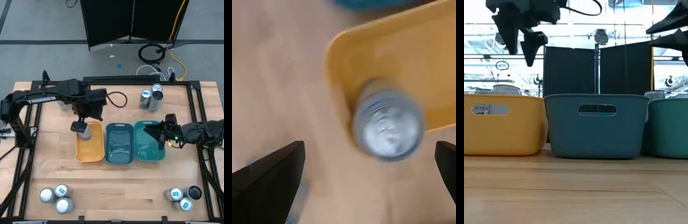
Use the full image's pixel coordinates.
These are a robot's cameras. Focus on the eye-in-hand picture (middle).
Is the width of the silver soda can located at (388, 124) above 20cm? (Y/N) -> N
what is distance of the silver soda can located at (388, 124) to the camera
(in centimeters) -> Roughly 17.1cm from the viewpoint.
